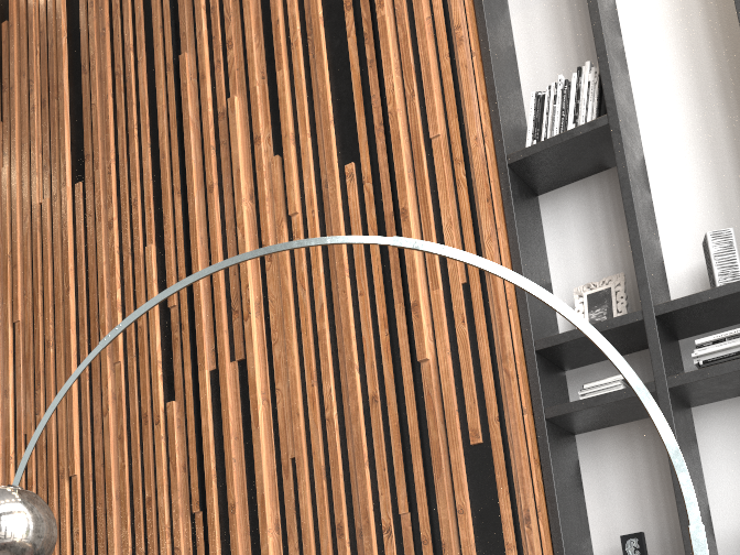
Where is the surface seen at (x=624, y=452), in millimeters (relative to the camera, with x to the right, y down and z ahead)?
(1019, 691, 3847)

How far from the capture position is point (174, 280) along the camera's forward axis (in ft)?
15.7

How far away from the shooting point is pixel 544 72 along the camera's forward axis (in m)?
4.63

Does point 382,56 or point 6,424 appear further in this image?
point 6,424

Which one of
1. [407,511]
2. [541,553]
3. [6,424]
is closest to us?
[541,553]

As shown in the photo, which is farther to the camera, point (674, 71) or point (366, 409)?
point (674, 71)

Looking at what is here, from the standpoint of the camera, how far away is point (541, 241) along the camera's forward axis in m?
4.30

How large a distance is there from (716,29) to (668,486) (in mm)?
1867

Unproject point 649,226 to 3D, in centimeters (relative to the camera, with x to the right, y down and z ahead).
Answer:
(109, -19, 395)

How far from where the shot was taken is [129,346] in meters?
4.81

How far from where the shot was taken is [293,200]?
448 centimetres

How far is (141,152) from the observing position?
521cm

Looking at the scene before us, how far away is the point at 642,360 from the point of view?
3.94 m

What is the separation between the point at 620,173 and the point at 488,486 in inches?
51.0

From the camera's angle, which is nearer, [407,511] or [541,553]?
[541,553]

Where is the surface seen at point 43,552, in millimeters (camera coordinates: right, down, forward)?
(-895, 738, 2513)

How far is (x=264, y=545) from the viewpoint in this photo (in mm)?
3967

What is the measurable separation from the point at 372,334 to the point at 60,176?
2393 millimetres

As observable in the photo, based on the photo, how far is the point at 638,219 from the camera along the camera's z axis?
3801 millimetres

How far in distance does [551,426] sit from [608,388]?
26cm

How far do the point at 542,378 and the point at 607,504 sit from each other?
1.89 feet

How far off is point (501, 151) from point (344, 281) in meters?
0.83

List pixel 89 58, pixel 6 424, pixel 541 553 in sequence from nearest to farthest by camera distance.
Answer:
1. pixel 541 553
2. pixel 6 424
3. pixel 89 58
